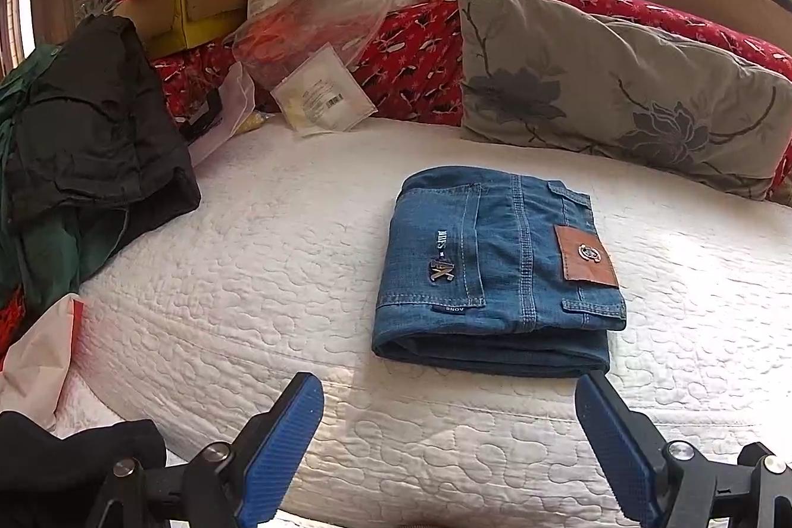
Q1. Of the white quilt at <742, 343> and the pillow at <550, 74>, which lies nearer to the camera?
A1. I'd say the white quilt.

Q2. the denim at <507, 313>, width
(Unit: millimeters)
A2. It's about 201 mm across.

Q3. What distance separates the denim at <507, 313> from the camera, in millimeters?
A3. It's about 263 mm away.

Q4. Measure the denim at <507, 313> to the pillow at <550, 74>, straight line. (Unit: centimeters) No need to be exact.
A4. About 42 cm.

